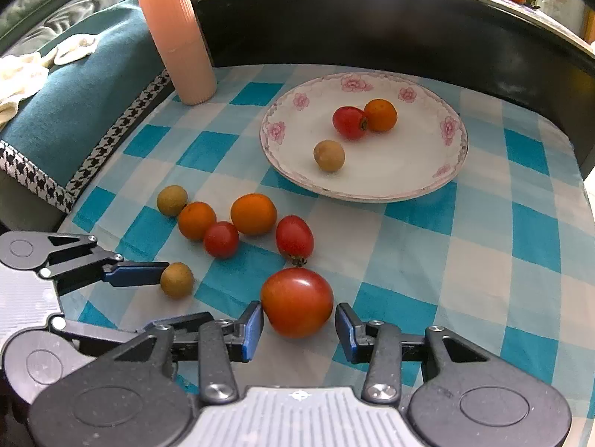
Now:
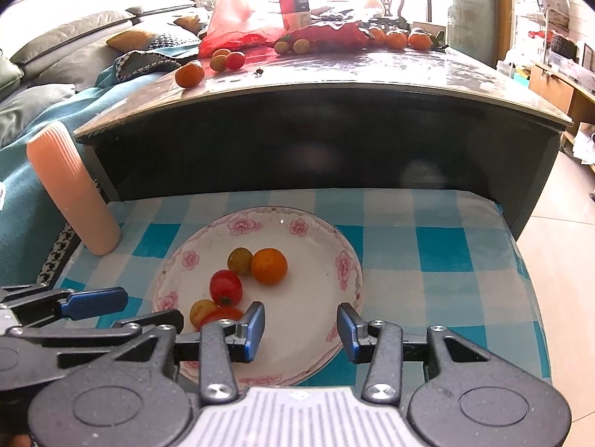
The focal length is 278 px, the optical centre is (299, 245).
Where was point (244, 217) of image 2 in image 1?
[357, 77]
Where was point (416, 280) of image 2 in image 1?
[504, 164]
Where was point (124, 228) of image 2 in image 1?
[220, 85]
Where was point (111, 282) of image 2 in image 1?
[204, 123]
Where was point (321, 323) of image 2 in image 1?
[427, 166]
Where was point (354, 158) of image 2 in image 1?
[458, 57]
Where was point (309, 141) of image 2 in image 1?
[421, 32]
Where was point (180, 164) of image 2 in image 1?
[292, 32]
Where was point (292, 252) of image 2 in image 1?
[401, 112]
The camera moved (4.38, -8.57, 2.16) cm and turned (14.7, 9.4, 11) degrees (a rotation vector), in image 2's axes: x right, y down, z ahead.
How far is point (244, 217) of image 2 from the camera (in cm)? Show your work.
Match in image 1: (357, 77)
Lens distortion: too large to triangulate
Depth by eye ≈ 27.8 cm
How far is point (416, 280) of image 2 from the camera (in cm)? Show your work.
Match in image 1: (504, 164)
Lens distortion: too large to triangulate
Depth by eye ≈ 23.5 cm
